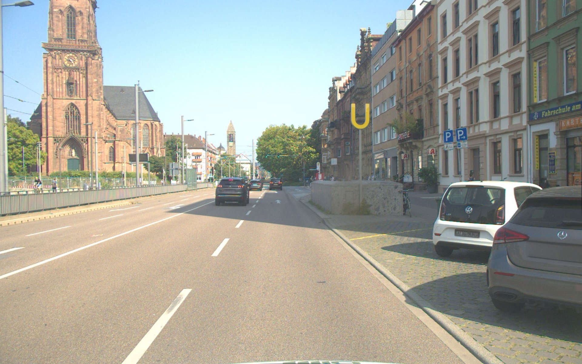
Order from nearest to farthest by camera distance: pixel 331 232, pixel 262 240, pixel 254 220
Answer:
pixel 262 240 < pixel 331 232 < pixel 254 220

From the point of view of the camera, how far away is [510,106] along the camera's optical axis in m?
28.1

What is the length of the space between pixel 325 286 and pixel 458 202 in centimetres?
400

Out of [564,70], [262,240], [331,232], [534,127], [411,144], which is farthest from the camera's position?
[411,144]

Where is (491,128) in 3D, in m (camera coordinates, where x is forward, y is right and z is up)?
(30.61, 12.22, 3.04)

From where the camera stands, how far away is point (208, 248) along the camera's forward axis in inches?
426

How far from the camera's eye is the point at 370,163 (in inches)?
2714

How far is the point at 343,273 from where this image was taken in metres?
8.04

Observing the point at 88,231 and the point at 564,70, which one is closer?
the point at 88,231

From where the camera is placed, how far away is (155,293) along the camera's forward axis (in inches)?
255

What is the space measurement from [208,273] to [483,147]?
89.4ft

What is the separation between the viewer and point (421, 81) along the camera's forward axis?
44541 mm

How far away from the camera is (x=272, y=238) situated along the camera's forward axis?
1274 cm

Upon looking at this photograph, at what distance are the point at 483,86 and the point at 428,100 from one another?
11333mm

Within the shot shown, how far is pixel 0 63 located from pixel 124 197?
54.8 feet

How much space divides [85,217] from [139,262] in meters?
14.6

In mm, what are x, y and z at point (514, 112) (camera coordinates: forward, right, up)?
(27508, 12308, 3551)

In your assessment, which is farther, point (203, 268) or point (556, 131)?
point (556, 131)

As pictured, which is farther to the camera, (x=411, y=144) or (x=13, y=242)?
(x=411, y=144)

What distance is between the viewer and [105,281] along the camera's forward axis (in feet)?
24.1

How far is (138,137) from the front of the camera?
3988 cm

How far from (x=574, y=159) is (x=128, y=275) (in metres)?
23.4

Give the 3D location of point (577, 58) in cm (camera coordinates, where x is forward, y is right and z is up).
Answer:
(2190, 1262, 516)
